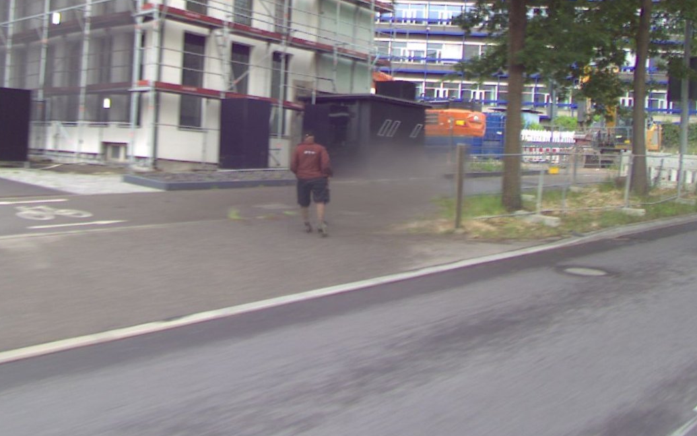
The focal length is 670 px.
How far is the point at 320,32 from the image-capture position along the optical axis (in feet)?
76.1

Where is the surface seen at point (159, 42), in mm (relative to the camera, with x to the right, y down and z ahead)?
(-5261, -4695, 17843)

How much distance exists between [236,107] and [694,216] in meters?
10.6

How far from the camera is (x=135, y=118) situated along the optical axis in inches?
680

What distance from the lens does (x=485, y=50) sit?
18.6 metres

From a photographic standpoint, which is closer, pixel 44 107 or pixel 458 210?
pixel 458 210

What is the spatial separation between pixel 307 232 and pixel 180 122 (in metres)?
10.7

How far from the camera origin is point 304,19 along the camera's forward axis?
22.9m

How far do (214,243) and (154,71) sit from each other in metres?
11.4

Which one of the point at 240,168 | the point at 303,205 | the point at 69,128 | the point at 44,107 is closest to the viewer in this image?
the point at 303,205

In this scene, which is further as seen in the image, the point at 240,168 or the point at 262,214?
the point at 240,168

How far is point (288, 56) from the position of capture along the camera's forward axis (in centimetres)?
2259

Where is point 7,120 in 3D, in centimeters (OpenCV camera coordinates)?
(-877, -235, 1602)

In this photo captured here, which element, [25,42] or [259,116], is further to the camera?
[25,42]

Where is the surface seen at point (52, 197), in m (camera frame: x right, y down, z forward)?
(-5.09, -0.29, 10.97)

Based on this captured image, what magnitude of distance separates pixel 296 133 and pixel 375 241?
13.8 m

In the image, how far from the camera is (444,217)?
10.9m

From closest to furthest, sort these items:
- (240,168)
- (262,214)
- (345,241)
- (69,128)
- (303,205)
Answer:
(345,241) → (262,214) → (303,205) → (240,168) → (69,128)

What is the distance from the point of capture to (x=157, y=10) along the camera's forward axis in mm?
16714

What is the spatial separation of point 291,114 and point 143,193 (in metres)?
11.1

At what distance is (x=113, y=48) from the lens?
17884 mm

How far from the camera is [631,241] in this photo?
11512 mm

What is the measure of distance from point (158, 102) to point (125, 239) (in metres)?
10.9
